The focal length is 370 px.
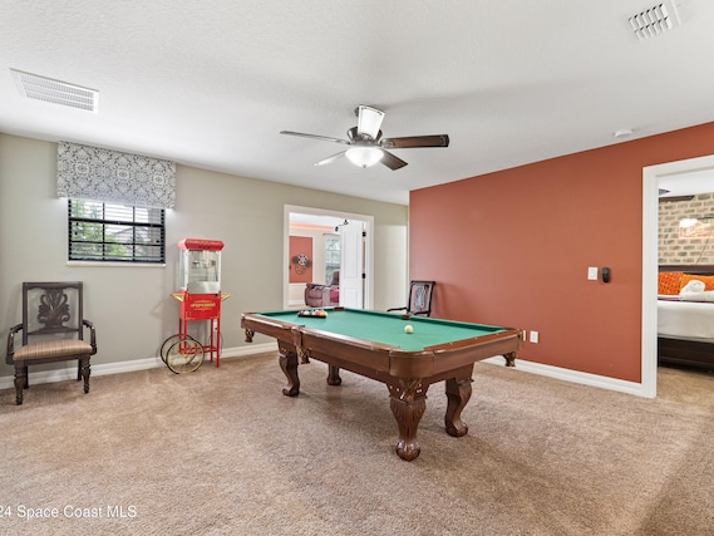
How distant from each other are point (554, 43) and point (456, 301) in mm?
3553

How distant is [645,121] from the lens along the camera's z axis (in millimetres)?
2995

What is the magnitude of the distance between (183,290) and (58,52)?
8.28ft

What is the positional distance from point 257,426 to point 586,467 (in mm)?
2127

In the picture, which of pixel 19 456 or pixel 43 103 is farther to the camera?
pixel 43 103

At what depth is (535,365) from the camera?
4143 mm

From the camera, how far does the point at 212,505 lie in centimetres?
178

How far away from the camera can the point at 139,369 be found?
4.15m

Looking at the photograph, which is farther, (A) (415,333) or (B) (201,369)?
(B) (201,369)

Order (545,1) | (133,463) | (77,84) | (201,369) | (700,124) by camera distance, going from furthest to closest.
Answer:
(201,369) → (700,124) → (77,84) → (133,463) → (545,1)

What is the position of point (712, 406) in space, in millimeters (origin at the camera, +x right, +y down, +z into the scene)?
(3018, 1173, 3022)

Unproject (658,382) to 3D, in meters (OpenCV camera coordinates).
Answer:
(3.13, 1.19, 3.71)

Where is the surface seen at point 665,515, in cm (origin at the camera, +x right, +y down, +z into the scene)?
(145, 116, 168)

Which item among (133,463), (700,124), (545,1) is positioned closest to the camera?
(545,1)

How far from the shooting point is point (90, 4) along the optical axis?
179 cm

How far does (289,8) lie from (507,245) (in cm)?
360

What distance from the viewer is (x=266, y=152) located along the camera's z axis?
394cm

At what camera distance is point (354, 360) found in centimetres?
212

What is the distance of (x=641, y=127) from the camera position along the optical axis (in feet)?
10.2

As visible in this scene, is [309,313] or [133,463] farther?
[309,313]

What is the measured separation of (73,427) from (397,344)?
2.40m

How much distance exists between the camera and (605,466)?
2.10 m

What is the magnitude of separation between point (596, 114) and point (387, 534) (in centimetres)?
327
